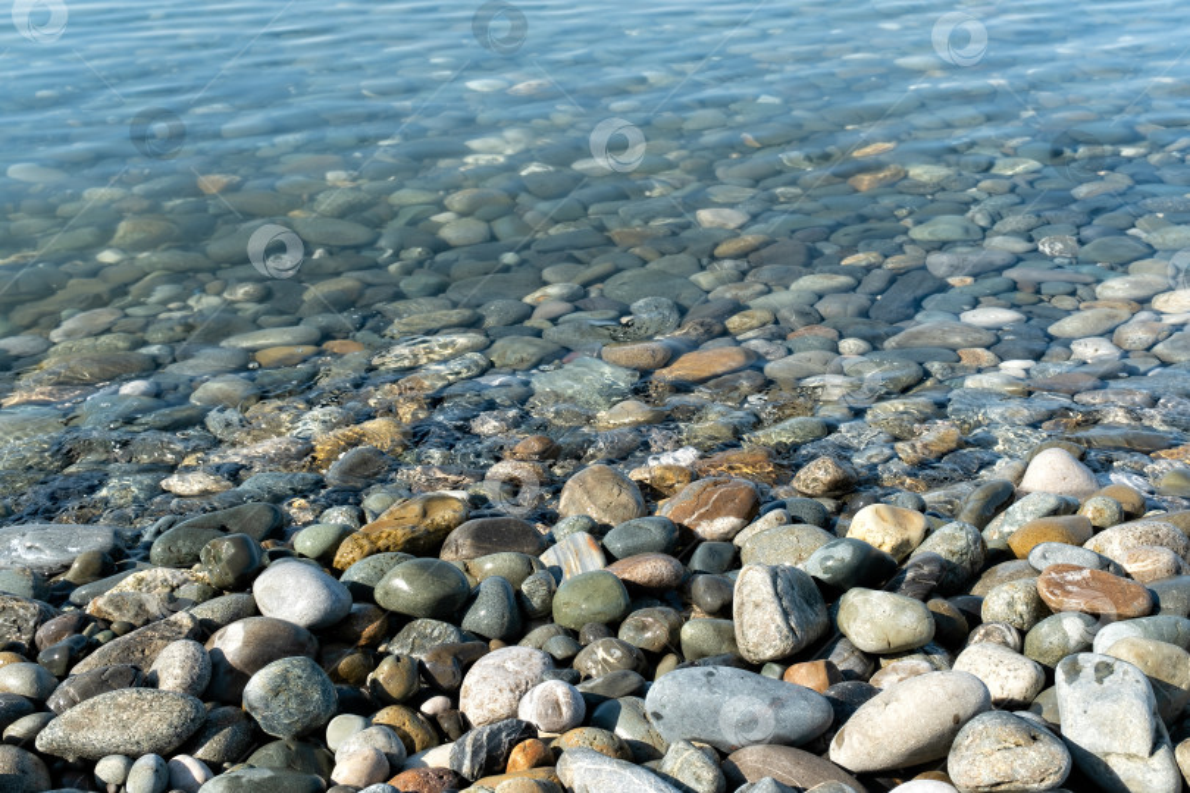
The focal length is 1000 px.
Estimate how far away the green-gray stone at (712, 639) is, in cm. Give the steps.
Endpoints: (679, 639), (735, 639)
Real span ~ 18.2 cm
Span in the image = 735 - 679 = 56 px
Distance from the camera = focal length * real span / span in the image = 1000 * 18.2 / 56 = 325.0 cm
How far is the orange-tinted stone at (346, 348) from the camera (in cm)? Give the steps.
Endpoints: (322, 348), (364, 345)
Real span ~ 26.1 cm
Span in the image = sqrt((364 - 322)**2 + (348 - 345)**2) = 42 px
Distance from the camera = focal length * real span / span in the image = 1000 * 26.1 / 42 = 621.4 cm
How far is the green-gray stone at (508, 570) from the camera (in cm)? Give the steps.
Endpoints: (465, 561), (539, 569)
Real span ~ 27.9 cm
Span in the image = sqrt((539 - 465)**2 + (569 - 561)**2) = 74 px
Distance from the camera = focal length * real span / span in the image = 1000 * 27.9 / 74 = 377.0 cm
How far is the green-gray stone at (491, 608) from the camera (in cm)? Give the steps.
Endpoints: (491, 576), (491, 639)
Real span ~ 22.0 cm
Span in the image = 639 - 576 = 63 px
Distance from the camera = focal length * real span / span in the image = 1000 * 22.0 / 63 = 349.2 cm
